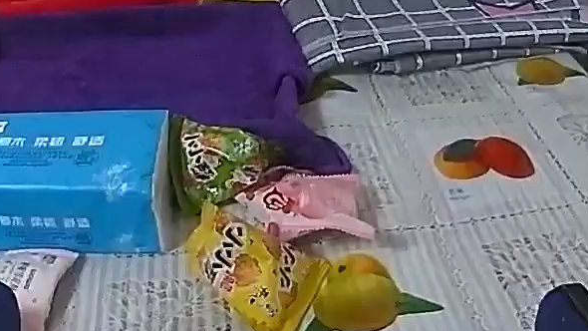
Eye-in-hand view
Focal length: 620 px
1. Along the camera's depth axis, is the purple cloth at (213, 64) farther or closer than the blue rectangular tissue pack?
farther
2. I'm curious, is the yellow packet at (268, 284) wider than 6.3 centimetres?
No
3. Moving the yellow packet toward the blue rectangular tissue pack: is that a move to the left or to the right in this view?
left
